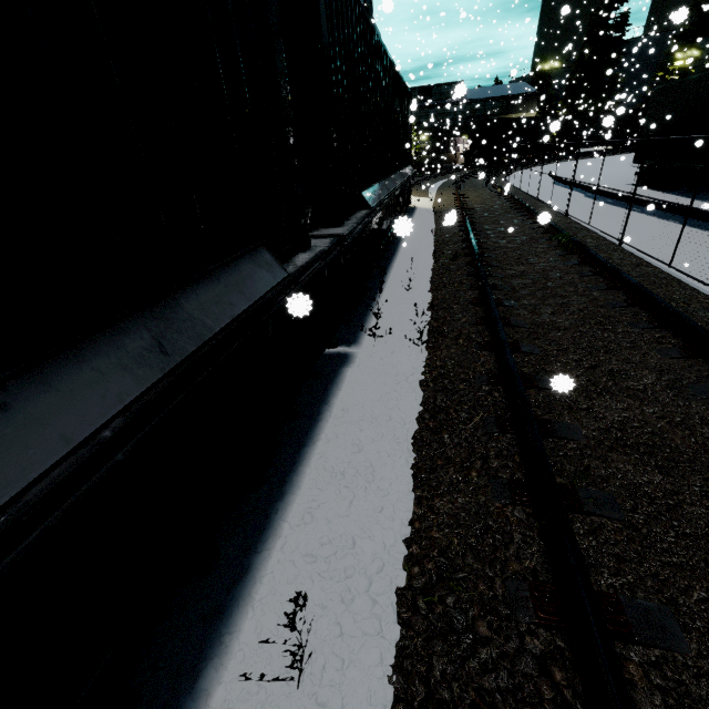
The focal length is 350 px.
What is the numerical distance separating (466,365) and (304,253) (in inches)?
86.6

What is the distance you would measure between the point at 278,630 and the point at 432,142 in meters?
56.6

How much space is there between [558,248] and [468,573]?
791 centimetres

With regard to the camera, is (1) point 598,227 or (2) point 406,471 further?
(1) point 598,227

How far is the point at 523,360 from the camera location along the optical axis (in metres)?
4.03

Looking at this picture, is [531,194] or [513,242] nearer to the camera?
[513,242]

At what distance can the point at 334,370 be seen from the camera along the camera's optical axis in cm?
407

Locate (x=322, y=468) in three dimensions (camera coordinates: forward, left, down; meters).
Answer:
(2.82, 0.25, 0.90)

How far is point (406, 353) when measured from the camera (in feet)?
14.6

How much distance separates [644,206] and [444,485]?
15.3m

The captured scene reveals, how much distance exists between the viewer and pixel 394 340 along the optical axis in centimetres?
472

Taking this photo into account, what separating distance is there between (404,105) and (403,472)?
41.0 ft

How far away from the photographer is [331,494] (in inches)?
104

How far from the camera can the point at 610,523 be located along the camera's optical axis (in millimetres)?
2275

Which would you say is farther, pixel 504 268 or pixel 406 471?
pixel 504 268

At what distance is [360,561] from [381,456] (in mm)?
884

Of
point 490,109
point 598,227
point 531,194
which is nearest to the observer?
point 598,227

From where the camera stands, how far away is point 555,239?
28.3 ft

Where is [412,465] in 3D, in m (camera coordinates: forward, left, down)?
(2.93, -0.48, 0.92)

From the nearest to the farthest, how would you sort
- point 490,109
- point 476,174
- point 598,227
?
point 598,227 < point 476,174 < point 490,109

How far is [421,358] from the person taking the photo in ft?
14.4

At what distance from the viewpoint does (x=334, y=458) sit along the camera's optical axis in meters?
2.92

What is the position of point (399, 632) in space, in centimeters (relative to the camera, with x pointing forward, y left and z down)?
(192, -24, 150)
